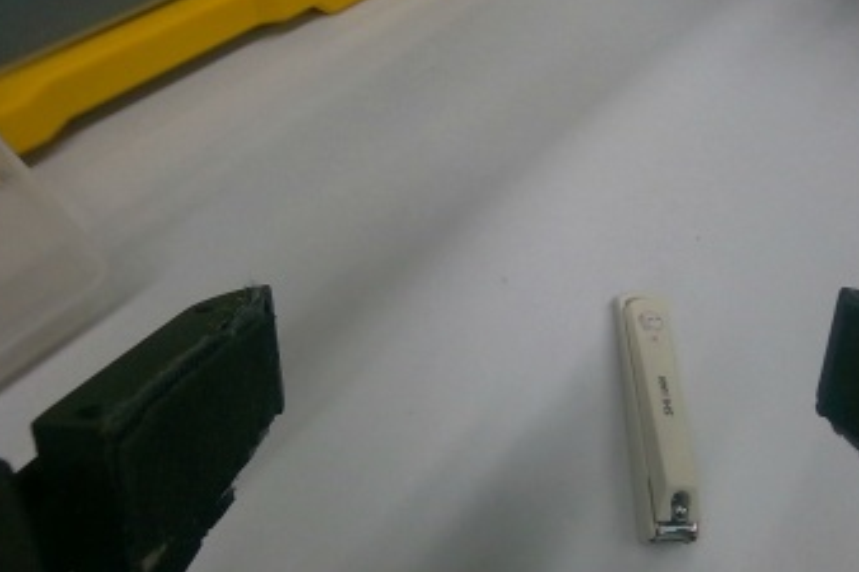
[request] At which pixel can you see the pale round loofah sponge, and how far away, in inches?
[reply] No pale round loofah sponge in view
[request] Locate the nail clipper and estimate the distance from the camera (inches).
[reply] 654,423, 5.7 inches
